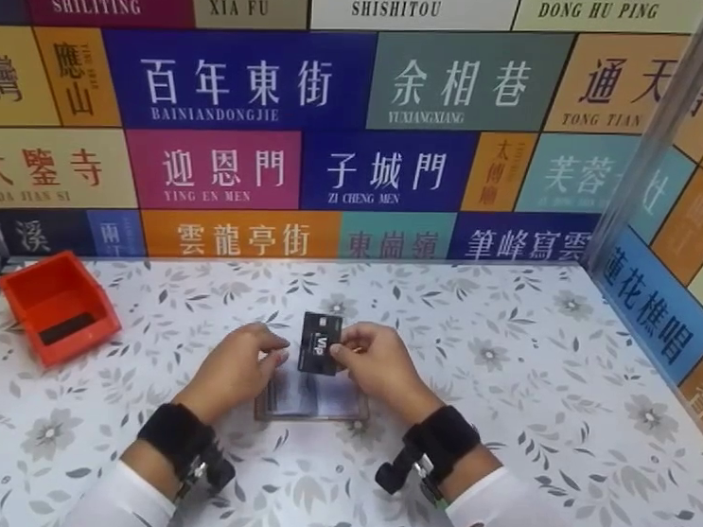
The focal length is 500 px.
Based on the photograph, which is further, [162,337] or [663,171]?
[663,171]

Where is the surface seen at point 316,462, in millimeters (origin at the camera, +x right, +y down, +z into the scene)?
(-48, 263, 670)

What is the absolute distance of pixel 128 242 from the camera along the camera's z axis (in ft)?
3.139

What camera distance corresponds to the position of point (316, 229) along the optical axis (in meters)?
0.996

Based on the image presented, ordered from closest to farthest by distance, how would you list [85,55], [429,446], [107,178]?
1. [429,446]
2. [85,55]
3. [107,178]

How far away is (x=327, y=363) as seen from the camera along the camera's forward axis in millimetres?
704

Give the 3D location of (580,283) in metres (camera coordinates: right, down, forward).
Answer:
(0.433, 0.037, 1.024)

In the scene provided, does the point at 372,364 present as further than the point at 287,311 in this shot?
No

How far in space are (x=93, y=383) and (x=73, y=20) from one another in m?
0.544

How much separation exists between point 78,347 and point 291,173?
462 mm

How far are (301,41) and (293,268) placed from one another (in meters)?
0.411

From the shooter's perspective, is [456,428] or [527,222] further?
[527,222]

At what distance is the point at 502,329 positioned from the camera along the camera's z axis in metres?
0.905

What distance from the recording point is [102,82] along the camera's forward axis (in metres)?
0.747

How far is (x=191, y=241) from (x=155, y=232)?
72 mm

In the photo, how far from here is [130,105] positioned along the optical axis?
0.781m

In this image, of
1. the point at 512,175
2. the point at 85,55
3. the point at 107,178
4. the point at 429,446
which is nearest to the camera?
the point at 429,446

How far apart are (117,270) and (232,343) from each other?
0.424m

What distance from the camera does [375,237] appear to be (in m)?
1.023

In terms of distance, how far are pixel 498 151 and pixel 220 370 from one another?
63.5 cm

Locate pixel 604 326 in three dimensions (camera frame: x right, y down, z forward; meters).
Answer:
(0.434, 0.109, 0.938)

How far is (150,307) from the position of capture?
33.21 inches

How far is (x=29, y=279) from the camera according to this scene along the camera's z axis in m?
0.761
